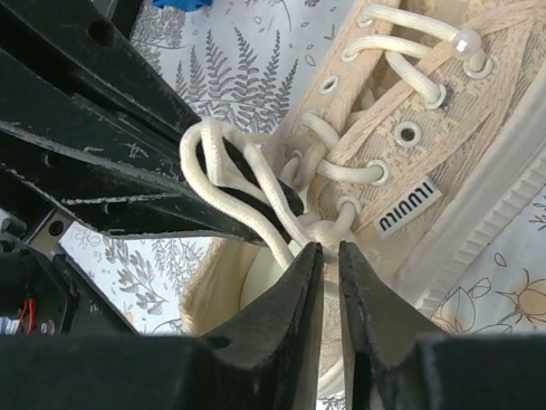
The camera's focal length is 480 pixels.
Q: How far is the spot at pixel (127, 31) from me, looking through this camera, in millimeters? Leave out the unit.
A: 426
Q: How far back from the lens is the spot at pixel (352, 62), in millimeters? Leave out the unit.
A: 173
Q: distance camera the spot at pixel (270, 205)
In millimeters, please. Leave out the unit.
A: 154
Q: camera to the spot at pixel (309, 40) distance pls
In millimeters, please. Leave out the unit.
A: 275
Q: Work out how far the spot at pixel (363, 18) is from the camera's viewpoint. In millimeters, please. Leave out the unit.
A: 176
